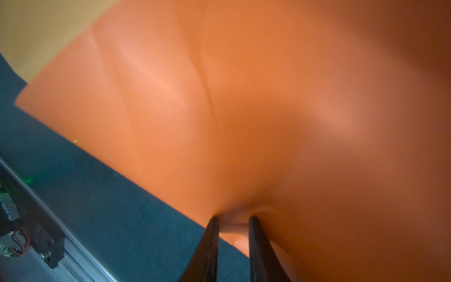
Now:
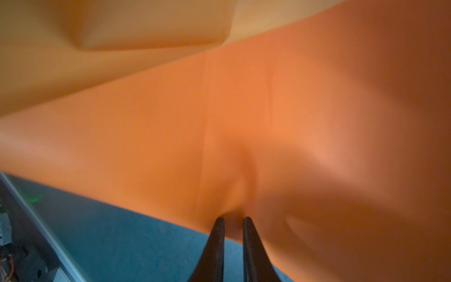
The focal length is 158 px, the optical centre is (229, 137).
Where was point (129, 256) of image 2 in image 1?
[115, 233]
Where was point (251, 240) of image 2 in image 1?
on the gripper
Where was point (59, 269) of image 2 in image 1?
[66, 240]
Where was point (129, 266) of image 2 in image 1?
[117, 241]
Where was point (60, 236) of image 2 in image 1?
[57, 210]
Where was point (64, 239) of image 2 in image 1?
[61, 213]
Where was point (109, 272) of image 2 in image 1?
[102, 244]
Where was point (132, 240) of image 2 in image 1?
[115, 220]
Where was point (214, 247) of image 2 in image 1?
on the gripper
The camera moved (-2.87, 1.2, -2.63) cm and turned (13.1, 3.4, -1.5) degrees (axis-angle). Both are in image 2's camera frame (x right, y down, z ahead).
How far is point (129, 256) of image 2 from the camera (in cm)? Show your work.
Match in image 1: (115, 233)
Lens distortion: small, but non-square pixels can throw off triangulation
Depth ≈ 15.4 cm
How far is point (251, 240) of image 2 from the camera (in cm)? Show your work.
Match in image 1: it moves with the camera, so can't triangulate
Depth ≈ 7.4 cm
